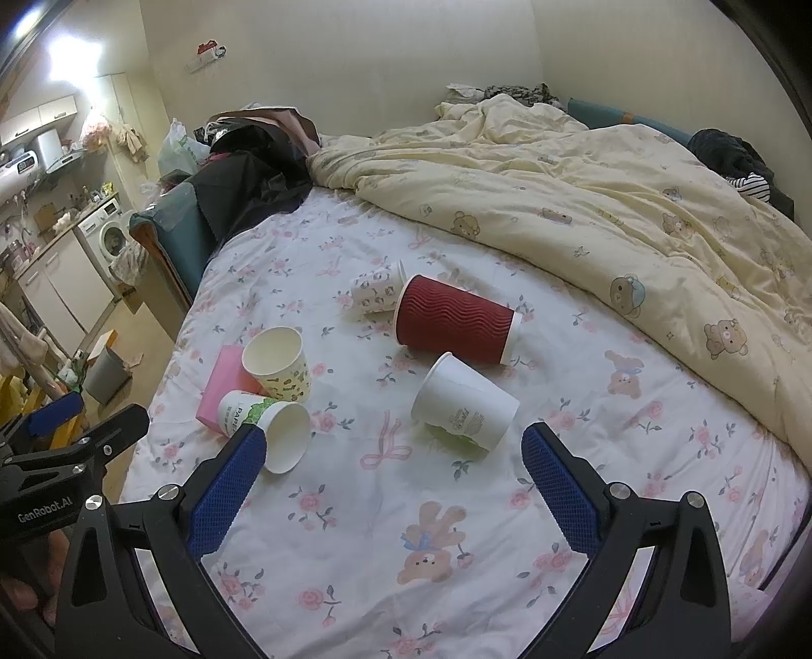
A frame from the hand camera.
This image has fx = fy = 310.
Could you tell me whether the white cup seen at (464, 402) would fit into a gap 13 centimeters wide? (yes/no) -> Yes.
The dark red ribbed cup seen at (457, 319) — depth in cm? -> 31.8
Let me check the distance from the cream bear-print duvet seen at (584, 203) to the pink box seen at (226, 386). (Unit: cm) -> 61.0
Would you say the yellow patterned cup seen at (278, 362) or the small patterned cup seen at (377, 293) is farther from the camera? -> small patterned cup
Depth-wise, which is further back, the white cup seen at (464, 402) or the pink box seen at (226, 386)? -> pink box
